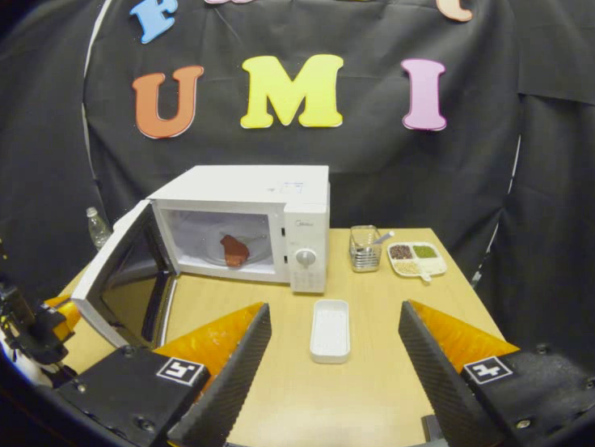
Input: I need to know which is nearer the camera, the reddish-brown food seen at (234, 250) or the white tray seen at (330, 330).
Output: The white tray is in front.
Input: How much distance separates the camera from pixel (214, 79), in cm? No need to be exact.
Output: Estimated at 77 cm.
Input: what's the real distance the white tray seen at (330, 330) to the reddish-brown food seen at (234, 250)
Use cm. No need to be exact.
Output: Somewhere around 36 cm.
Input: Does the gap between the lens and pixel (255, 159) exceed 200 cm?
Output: No.
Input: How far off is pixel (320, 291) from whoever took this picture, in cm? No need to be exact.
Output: Its depth is about 61 cm.
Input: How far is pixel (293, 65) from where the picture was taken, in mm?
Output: About 753 mm from the camera.
